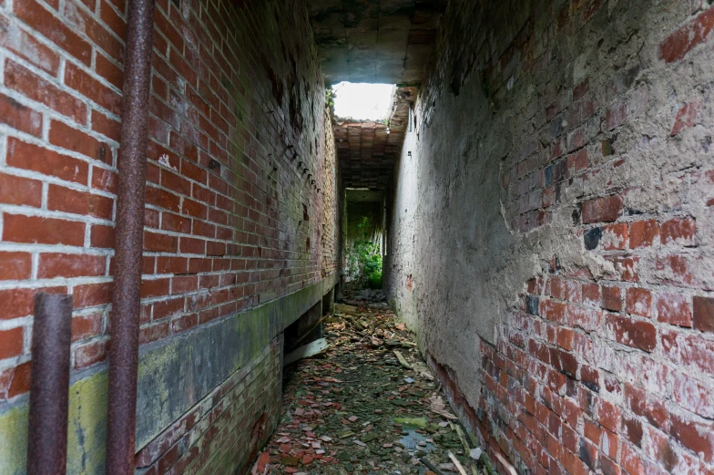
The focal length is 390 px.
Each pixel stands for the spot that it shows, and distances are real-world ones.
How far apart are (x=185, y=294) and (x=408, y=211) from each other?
6.59 meters

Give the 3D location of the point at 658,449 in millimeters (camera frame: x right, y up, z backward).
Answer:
(1002, -701, -1285)

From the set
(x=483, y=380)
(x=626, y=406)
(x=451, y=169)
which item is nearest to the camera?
(x=626, y=406)

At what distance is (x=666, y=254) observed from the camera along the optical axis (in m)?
1.29

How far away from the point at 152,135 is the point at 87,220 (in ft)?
1.58

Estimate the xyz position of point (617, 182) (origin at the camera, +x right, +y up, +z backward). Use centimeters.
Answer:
(102, 22, -153)

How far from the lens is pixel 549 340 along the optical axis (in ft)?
6.52

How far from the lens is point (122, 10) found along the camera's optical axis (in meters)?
1.29

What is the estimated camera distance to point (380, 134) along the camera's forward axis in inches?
368

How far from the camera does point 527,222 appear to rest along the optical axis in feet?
7.49

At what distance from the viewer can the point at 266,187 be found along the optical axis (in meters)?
3.14

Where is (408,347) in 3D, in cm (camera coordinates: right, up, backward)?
(85, -182, -640)

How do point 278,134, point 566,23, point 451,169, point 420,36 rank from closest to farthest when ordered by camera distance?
1. point 566,23
2. point 278,134
3. point 451,169
4. point 420,36

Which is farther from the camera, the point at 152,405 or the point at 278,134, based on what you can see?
the point at 278,134

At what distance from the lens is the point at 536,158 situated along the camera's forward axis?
2199 millimetres

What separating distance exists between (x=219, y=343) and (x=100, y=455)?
0.90 meters

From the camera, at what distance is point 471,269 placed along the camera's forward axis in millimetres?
3344

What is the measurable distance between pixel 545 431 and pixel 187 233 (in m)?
2.03

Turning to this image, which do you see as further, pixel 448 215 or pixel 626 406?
pixel 448 215

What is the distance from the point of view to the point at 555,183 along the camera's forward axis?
78.5 inches

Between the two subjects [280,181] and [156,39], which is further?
[280,181]

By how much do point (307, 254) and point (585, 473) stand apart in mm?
4201

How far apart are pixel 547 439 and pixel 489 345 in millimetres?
889
